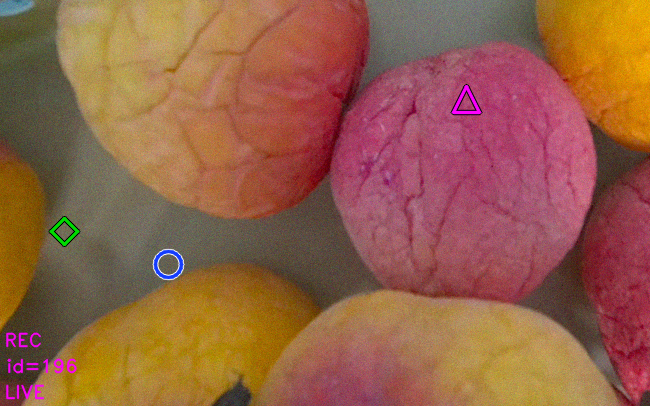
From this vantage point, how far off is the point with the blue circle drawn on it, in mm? 162 mm
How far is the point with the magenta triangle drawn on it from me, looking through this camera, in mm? 102 mm
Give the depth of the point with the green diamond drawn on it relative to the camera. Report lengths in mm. 162 mm
